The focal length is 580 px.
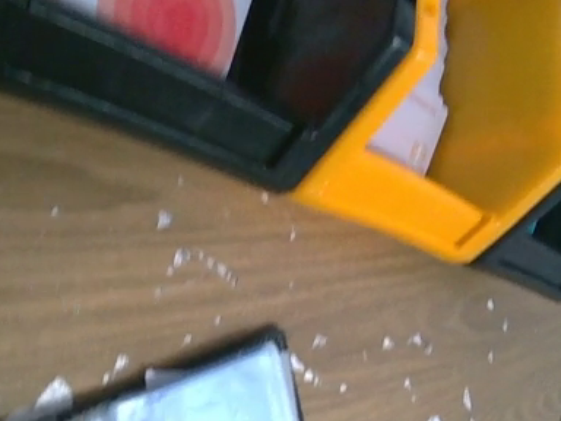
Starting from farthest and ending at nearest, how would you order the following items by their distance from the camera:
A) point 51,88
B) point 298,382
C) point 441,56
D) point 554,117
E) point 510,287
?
point 510,287 > point 441,56 > point 554,117 > point 298,382 > point 51,88

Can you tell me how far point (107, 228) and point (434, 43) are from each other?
12.2 centimetres

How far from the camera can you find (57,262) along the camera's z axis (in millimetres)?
176

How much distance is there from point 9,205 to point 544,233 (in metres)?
0.321

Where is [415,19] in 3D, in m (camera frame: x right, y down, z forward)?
(0.042, -0.059, 0.188)

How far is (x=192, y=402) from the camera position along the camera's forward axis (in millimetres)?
189

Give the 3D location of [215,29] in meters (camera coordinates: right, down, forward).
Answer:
(-0.024, -0.066, 0.214)

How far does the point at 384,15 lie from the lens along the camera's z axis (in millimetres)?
186

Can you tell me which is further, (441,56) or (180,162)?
(441,56)

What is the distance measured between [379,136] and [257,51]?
70 millimetres

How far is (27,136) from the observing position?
175 mm

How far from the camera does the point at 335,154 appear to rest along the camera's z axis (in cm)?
20.3

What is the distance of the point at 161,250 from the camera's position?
0.666ft

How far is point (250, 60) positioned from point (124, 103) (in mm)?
91

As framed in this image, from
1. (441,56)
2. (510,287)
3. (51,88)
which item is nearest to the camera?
(51,88)

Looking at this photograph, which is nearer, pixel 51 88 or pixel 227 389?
pixel 51 88

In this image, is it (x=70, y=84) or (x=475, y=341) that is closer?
(x=70, y=84)

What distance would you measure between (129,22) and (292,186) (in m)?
0.078

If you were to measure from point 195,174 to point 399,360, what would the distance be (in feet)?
0.482

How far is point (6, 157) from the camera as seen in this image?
0.170 metres

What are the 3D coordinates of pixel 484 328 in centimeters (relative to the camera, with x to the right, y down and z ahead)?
(12.2, 7.1, 35.1)

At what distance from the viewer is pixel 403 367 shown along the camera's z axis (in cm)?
29.2

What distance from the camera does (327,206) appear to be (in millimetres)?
222
